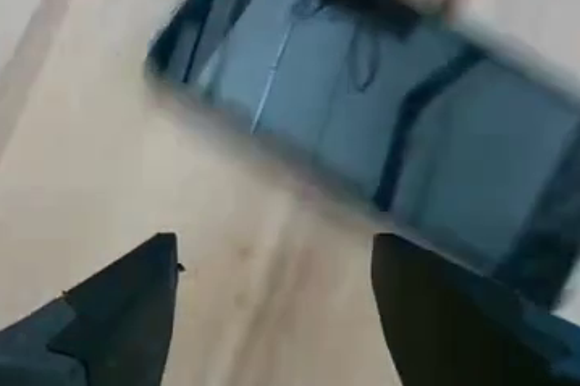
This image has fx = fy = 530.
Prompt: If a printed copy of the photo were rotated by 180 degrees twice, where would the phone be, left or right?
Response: right

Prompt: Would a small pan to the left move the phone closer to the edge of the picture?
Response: yes

